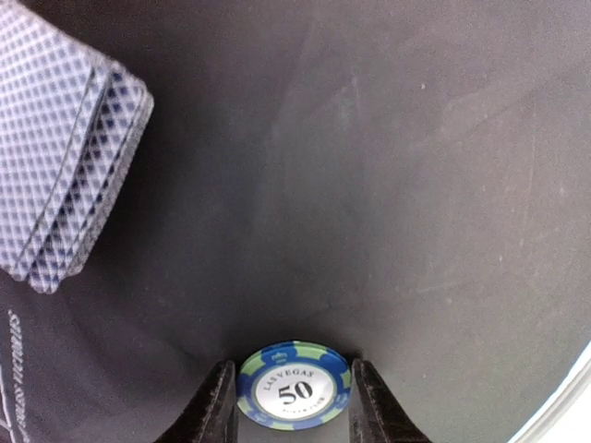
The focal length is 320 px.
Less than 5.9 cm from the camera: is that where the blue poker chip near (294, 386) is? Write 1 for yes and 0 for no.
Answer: 0
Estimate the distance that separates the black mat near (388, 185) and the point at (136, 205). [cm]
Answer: 6.9
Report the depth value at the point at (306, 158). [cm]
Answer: 7.8
